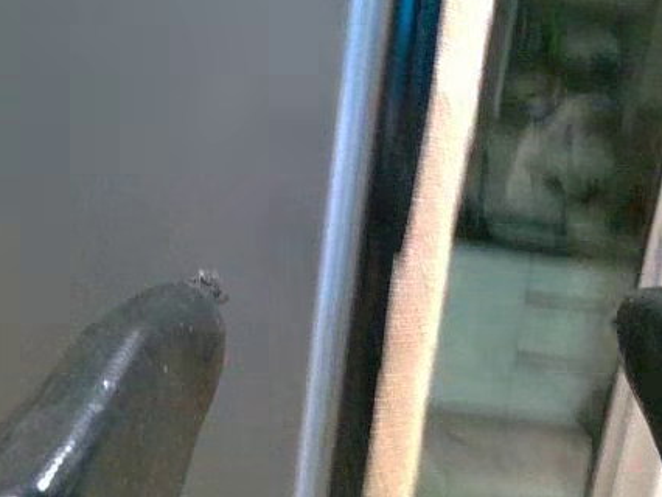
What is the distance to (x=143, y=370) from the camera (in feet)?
0.240

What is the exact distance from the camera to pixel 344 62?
17.1 centimetres

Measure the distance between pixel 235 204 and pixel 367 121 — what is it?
43 millimetres

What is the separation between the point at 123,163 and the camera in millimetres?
168

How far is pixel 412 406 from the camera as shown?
200 mm

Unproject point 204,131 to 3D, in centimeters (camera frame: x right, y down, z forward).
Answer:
(-3.3, -3.1, 16.9)

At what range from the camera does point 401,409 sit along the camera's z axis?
19.9 centimetres

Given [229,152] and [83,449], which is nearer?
[83,449]

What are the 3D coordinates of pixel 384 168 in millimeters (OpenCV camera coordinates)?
(16, -22, 179)

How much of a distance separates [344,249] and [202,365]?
93 mm

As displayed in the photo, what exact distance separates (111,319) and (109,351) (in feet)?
0.042

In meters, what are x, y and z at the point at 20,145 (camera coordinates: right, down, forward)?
(-0.078, -0.026, 0.165)

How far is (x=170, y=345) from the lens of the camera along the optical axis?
3.15 inches

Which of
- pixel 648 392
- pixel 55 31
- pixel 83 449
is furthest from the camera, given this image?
pixel 55 31

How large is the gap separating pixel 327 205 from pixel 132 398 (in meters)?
0.112

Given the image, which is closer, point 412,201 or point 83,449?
point 83,449

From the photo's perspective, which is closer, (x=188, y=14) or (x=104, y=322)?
(x=104, y=322)

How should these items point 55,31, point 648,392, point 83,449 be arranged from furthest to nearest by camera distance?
point 55,31
point 648,392
point 83,449

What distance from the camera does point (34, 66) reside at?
162 mm

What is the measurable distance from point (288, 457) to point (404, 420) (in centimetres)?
3.8

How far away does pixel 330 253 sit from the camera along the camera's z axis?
179mm

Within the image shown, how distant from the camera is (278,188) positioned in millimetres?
174

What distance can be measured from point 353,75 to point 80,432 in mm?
130
